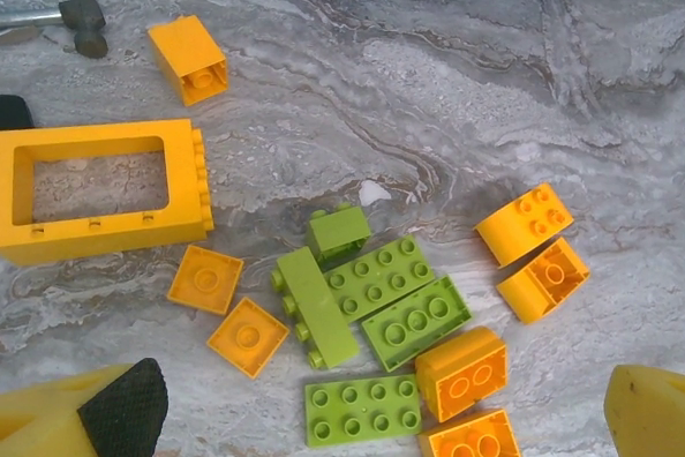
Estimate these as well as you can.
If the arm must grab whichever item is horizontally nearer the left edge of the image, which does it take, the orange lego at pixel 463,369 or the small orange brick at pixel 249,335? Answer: The small orange brick
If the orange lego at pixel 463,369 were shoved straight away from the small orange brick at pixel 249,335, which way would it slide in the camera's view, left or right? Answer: Right
